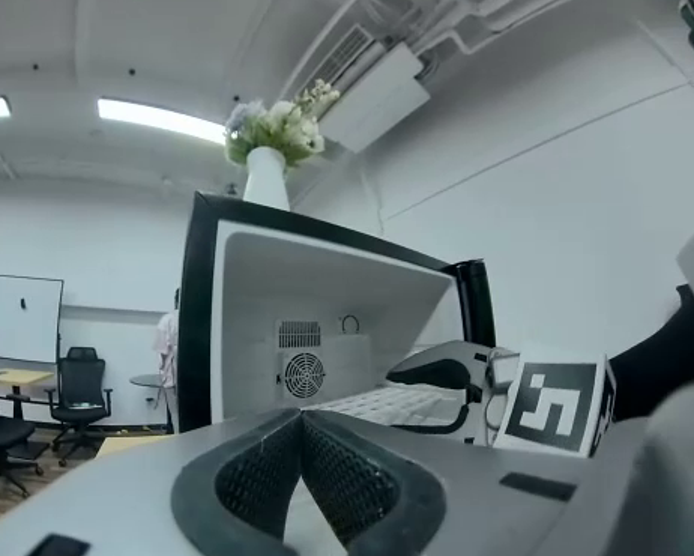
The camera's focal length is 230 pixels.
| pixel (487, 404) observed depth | 0.16 m |
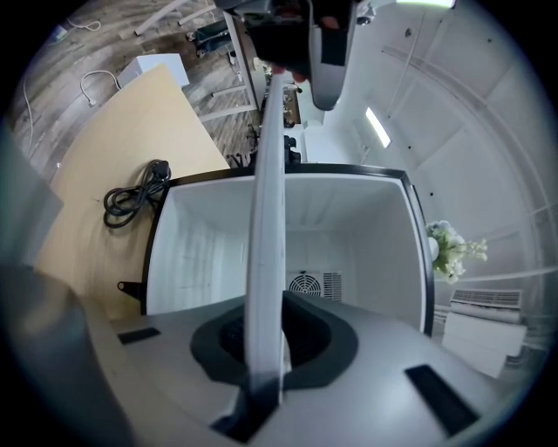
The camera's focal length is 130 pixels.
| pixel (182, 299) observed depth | 0.21 m |
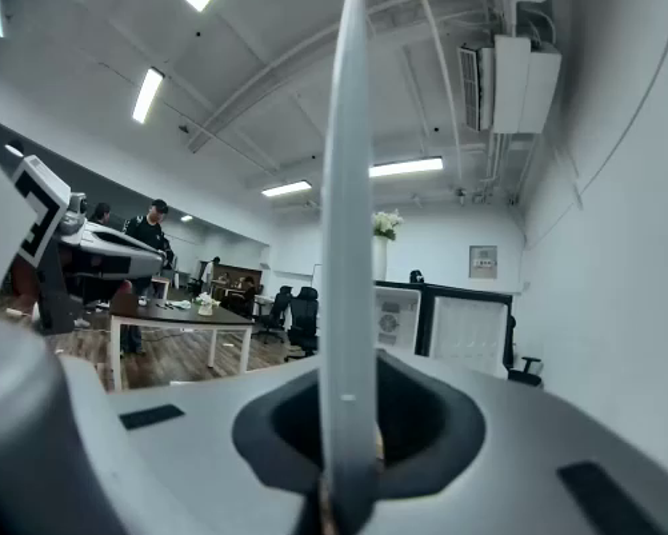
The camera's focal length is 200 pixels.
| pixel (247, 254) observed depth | 5.73 m |
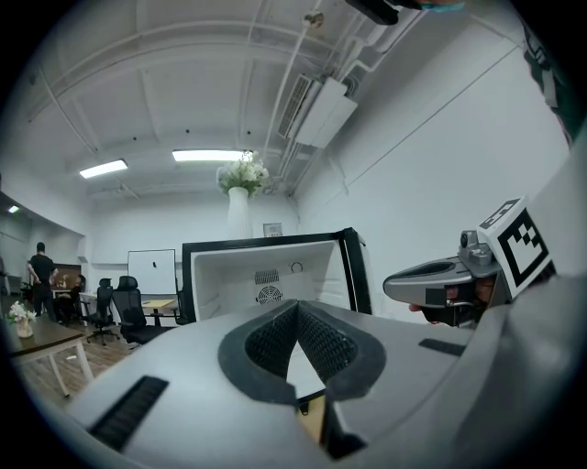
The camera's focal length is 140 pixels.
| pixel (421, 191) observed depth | 1.05 m |
